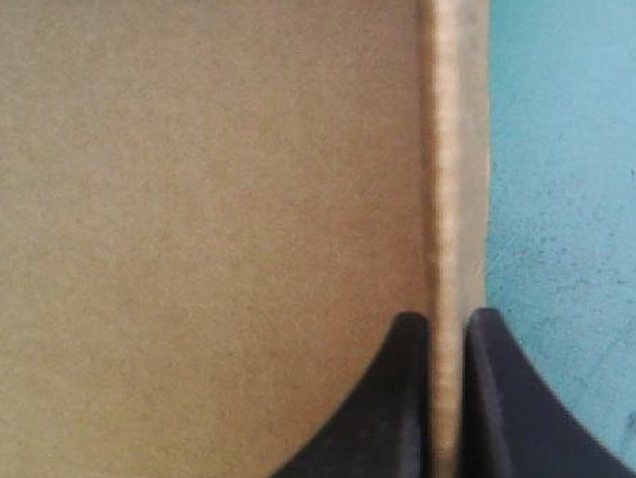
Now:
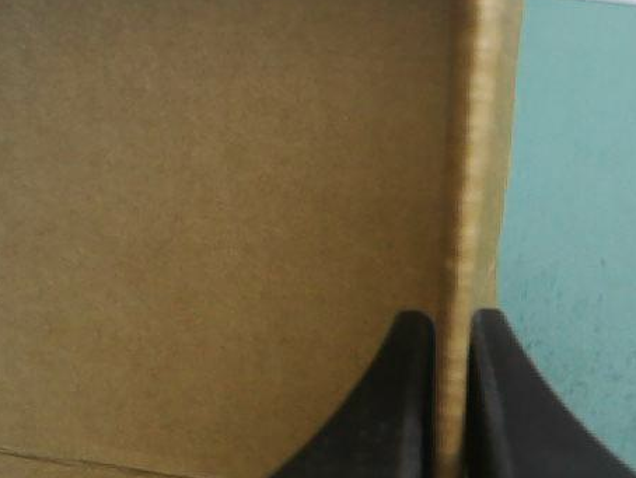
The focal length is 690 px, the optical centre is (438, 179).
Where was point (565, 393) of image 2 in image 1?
[568, 287]
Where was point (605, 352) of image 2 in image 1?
[615, 257]
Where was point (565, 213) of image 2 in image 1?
[603, 123]
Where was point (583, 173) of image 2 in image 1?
[630, 86]
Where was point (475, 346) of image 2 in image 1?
on the gripper
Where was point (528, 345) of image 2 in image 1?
[542, 240]
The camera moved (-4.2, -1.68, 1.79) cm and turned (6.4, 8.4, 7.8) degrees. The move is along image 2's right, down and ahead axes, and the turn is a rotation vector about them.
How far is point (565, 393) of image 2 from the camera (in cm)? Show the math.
In image 1: (568, 287)
Lens distortion: small
Corrected for the turn = (568, 287) rotated by (-6.4, -8.4, -7.8) degrees = (486, 353)
Disparity in x = 486 - 565 = -79 px
Pixels from centre = 486 - 438 = 48 px
Depth = (focal length * move right - pixels from centre * move ahead) / disparity = (690 * (-4.2) - 48 * 1.79) / (-79) = (-2898 - 85.92) / (-79) = -2983.92 / (-79) = 37.8 cm
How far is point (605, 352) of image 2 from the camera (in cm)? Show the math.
In image 1: (615, 257)
Lens distortion: small
Corrected for the turn = (615, 257) rotated by (-6.4, -8.4, -7.8) degrees = (527, 315)
Disparity in x = 527 - 605 = -78 px
Pixels from centre = 527 - 438 = 89 px
Depth = (focal length * move right - pixels from centre * move ahead) / disparity = (690 * (-4.2) - 89 * 1.79) / (-78) = (-2898 - 159.31) / (-78) = -3057.31 / (-78) = 39.2 cm
